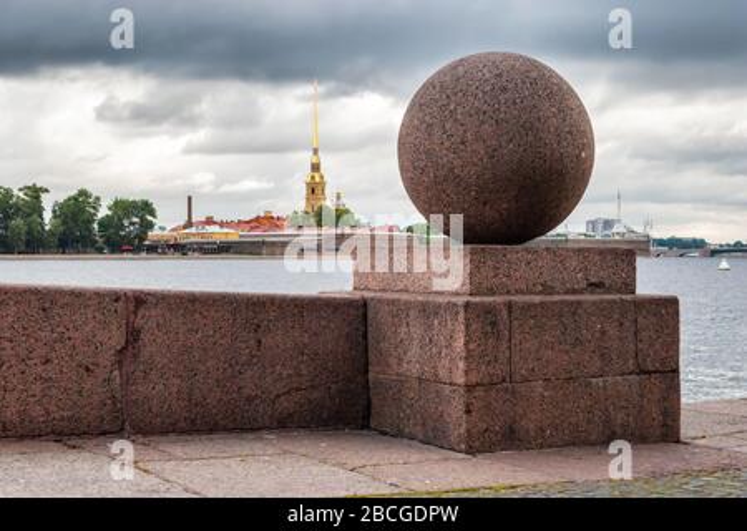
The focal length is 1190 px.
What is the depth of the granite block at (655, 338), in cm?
607.4
